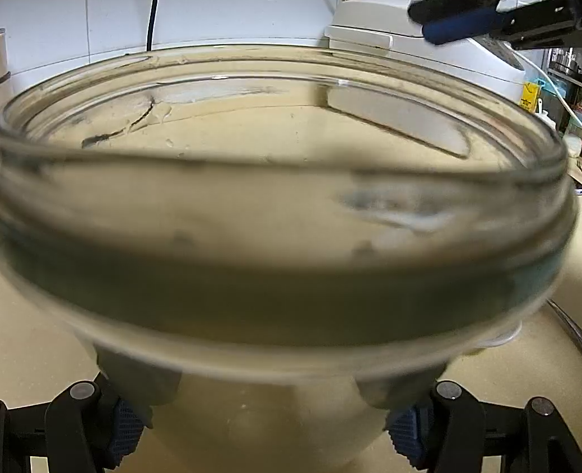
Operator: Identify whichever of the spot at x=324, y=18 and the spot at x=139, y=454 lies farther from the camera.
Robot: spot at x=324, y=18
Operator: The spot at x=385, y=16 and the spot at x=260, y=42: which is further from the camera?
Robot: spot at x=260, y=42
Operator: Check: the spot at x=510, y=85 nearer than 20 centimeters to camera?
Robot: no
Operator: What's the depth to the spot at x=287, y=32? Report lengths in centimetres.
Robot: 52.8
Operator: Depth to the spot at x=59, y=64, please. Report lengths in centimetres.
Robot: 33.7
